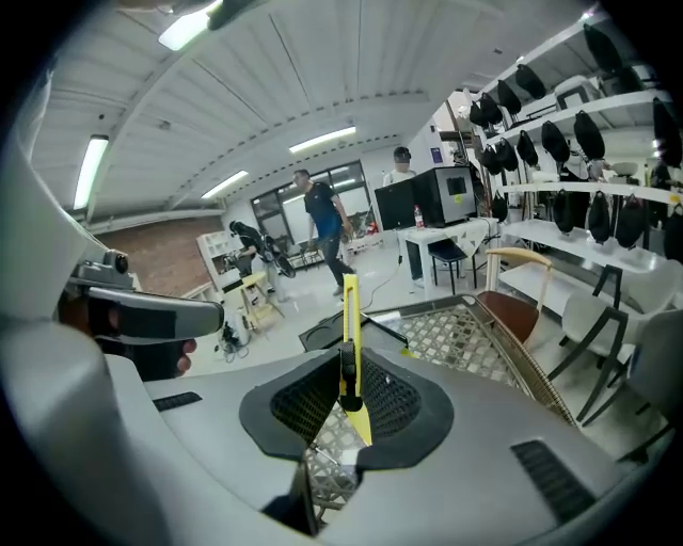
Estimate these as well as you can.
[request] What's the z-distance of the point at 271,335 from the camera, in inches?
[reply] 69.8in
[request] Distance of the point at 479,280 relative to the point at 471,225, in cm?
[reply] 82.6cm
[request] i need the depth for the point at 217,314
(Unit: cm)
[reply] 10.8cm
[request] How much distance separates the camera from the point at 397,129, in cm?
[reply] 296.2cm
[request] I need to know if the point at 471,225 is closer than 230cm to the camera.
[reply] yes
